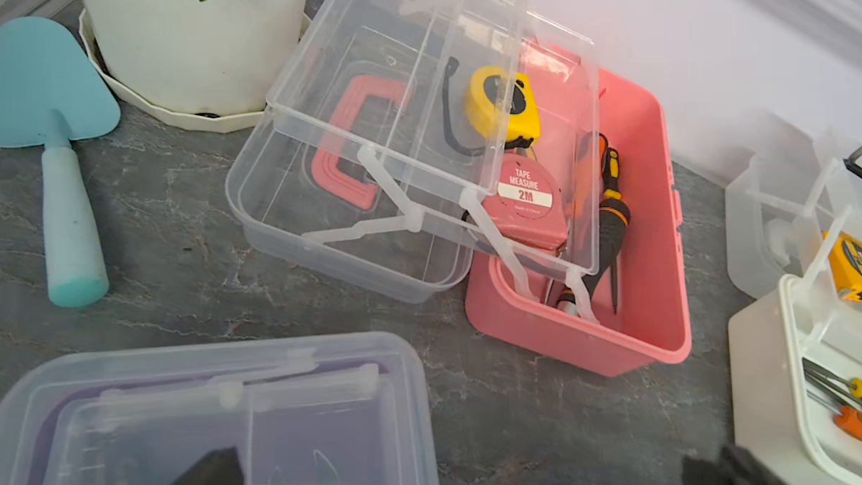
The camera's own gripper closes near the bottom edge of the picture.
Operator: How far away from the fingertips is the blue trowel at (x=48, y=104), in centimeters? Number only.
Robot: 37.4
